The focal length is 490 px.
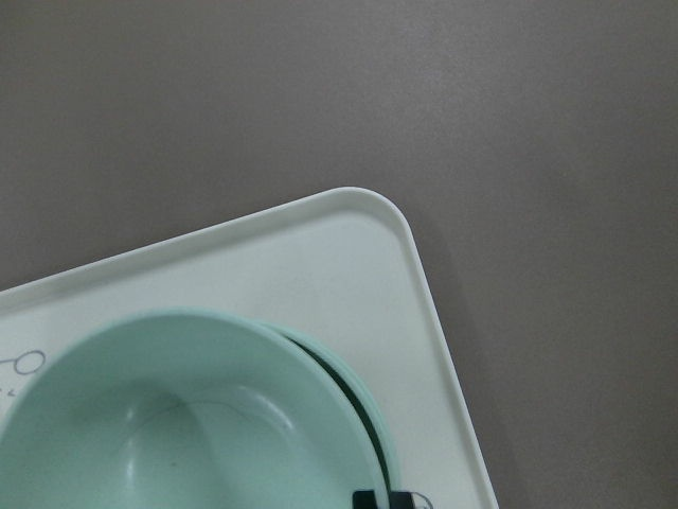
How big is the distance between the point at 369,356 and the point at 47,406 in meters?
0.14

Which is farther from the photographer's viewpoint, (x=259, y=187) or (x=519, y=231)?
(x=259, y=187)

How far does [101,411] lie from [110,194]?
138mm

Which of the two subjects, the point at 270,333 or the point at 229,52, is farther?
the point at 229,52

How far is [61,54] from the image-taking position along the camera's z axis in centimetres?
31.5

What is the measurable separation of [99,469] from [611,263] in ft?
0.85

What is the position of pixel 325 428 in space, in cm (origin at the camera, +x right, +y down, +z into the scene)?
(-0.6, 7.6, 21.0)

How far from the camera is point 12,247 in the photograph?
29.4cm

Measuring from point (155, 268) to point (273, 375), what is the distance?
0.357 ft

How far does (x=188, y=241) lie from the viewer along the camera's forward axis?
0.896 ft

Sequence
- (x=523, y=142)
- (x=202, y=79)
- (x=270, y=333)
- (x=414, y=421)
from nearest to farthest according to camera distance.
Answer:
(x=270, y=333)
(x=414, y=421)
(x=523, y=142)
(x=202, y=79)

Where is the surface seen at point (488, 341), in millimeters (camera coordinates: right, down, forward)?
(76, 46, 251)

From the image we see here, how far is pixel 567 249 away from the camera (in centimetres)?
25.5

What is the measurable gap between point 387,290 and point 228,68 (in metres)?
0.17

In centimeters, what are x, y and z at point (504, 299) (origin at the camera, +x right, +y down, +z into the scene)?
(8.5, 2.4, 25.4)

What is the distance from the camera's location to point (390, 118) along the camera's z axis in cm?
28.0

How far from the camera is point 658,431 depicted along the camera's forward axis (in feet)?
0.77

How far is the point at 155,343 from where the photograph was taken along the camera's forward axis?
0.20 meters

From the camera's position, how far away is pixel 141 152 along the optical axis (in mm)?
295

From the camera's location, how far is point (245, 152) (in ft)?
0.94

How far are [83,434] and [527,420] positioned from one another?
0.20 meters

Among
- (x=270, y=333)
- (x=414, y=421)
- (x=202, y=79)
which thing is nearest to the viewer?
(x=270, y=333)
